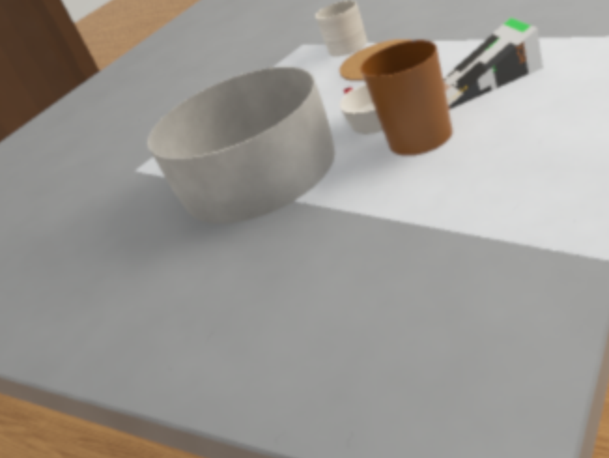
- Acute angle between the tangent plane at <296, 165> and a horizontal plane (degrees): 86
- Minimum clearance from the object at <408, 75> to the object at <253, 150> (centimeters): 4
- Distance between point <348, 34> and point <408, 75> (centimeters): 30
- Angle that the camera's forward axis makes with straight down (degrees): 58
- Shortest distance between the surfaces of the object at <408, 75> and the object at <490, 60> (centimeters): 1
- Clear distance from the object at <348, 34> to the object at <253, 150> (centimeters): 18
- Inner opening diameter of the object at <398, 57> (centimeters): 6
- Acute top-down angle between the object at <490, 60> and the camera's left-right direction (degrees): 16
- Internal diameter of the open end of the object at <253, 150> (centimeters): 16
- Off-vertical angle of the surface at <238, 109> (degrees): 3
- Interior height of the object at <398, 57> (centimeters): 8
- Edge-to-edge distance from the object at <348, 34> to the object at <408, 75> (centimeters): 23
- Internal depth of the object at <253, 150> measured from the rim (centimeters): 7
